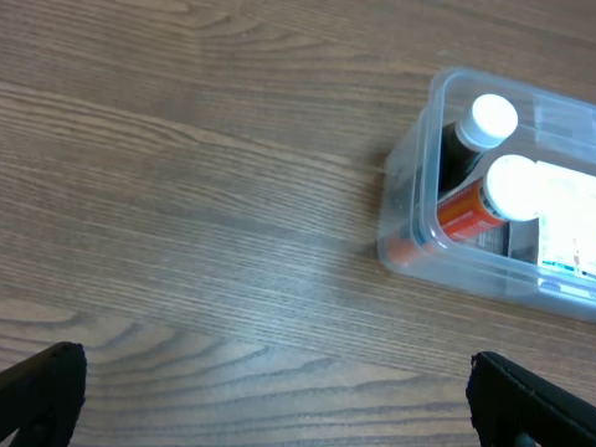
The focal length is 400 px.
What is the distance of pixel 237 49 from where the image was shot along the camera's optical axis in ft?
1.182

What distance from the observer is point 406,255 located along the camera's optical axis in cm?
28.2

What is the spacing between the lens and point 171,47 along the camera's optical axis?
0.346 metres

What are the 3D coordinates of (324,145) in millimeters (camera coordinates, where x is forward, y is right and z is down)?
(350, 22, -67)

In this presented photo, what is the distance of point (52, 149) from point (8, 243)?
77mm

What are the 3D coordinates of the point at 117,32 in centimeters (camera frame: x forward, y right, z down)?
(33.9, -15.6, -16.5)

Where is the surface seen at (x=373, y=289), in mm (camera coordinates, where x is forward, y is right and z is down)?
(320, 59, 52)

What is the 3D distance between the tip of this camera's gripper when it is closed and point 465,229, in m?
0.180

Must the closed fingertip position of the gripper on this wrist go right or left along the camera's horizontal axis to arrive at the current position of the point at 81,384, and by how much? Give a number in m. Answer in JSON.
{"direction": "left", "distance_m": 0.046}

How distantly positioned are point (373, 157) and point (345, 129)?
0.034 m

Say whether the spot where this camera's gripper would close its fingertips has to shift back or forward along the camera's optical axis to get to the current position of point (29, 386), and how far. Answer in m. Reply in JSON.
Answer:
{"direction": "back", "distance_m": 0.023}

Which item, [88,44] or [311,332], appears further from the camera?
[88,44]

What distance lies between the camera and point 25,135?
295mm

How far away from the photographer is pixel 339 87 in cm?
37.2

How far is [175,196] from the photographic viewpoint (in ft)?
1.009

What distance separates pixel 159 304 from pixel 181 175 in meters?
0.101

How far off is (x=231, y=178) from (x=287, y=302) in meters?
0.107

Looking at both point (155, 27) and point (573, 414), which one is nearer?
point (573, 414)

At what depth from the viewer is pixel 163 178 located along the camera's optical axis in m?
0.310

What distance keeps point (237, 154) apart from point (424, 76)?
0.668 feet

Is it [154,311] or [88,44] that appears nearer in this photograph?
[154,311]

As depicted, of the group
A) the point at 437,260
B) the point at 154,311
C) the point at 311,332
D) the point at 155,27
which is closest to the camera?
the point at 437,260

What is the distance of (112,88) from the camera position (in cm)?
32.3

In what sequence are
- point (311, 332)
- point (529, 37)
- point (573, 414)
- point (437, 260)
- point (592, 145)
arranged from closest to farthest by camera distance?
point (573, 414) < point (437, 260) < point (311, 332) < point (592, 145) < point (529, 37)

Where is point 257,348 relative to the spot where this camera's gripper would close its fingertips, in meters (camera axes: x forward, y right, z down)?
(0.193, -0.023, 0.056)

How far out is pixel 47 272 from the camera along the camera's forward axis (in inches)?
10.69

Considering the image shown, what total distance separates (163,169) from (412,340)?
0.235m
